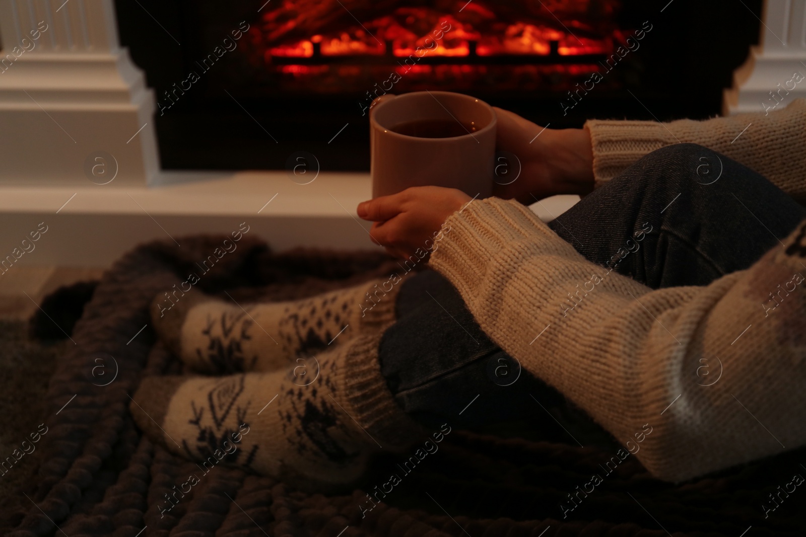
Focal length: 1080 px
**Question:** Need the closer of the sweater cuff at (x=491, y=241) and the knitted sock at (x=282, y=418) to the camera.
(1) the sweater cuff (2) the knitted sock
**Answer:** 1

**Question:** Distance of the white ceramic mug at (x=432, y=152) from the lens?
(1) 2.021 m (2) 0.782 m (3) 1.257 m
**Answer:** 2

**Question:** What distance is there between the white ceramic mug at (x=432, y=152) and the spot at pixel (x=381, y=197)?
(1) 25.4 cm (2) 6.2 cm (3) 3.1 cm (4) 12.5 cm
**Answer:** 2

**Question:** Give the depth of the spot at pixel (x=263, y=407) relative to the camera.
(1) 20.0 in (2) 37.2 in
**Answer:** 2

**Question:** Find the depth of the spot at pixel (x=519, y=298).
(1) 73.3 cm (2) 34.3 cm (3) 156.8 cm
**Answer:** 1

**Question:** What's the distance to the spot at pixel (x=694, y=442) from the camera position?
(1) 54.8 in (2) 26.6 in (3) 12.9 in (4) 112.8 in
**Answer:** 2

